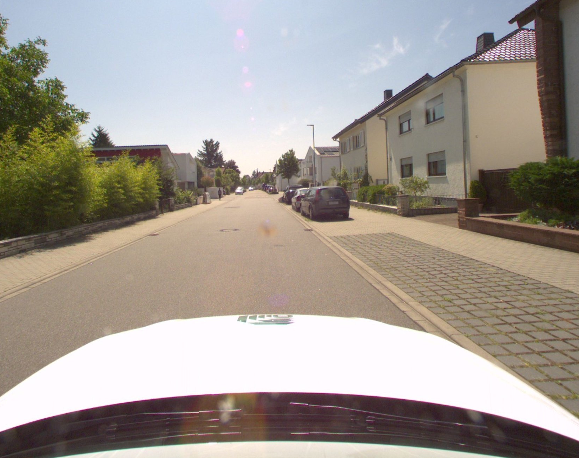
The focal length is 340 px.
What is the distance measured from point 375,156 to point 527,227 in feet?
70.1

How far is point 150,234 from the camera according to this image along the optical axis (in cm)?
1255

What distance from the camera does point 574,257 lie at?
273 inches

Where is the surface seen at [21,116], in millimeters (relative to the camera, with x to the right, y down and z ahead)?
(-14416, -5884, 16497)

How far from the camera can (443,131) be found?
17.1 metres

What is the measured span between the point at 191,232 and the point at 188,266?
605cm

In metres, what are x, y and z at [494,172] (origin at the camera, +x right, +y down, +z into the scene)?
(8.66, -2.46, 15.16)

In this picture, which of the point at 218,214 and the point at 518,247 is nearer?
the point at 518,247

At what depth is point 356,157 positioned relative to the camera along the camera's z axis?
31.8m

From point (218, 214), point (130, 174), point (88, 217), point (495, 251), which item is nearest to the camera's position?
point (495, 251)

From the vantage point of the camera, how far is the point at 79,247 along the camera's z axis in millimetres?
9645

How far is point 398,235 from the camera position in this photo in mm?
11036

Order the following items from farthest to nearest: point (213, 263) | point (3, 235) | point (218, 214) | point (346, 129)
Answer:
point (346, 129)
point (218, 214)
point (3, 235)
point (213, 263)

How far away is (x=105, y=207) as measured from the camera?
530 inches

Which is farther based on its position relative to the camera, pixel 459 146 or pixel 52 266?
pixel 459 146

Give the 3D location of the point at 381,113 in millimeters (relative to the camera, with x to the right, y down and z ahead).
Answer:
(7594, -9568, 28282)

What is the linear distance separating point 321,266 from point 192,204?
85.4ft

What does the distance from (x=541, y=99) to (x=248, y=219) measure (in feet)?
40.8

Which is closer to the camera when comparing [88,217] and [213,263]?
[213,263]

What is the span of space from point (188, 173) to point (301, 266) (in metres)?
47.0

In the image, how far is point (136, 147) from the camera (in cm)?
3502

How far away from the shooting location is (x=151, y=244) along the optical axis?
10.2 metres

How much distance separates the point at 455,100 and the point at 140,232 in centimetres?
1499
